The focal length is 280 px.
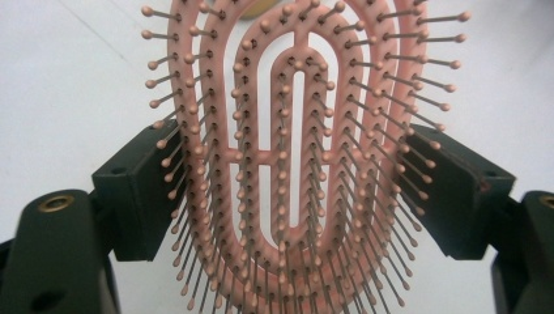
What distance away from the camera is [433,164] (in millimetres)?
84

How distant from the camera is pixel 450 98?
0.24 meters

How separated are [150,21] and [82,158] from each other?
128 millimetres

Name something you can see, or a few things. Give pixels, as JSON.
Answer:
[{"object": "hairbrush", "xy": [294, 98]}]

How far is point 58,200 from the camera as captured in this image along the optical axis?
6.8cm

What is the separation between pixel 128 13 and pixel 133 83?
7.0 centimetres

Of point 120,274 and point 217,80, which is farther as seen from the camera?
point 120,274

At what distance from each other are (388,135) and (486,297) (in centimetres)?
17.6

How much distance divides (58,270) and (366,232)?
0.292 ft

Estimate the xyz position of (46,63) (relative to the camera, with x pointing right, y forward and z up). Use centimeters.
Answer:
(-18.1, 22.0, 7.4)

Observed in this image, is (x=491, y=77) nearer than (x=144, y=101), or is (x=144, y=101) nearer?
(x=144, y=101)

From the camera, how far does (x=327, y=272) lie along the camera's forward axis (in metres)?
0.11

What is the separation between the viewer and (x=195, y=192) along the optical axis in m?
0.10

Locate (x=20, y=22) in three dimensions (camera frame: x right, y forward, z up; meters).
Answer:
(-0.209, 0.230, 0.110)

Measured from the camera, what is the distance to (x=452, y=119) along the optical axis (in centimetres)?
23.3

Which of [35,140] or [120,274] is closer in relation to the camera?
[120,274]

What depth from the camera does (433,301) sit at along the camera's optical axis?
7.36 inches

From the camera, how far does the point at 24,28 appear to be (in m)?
0.23
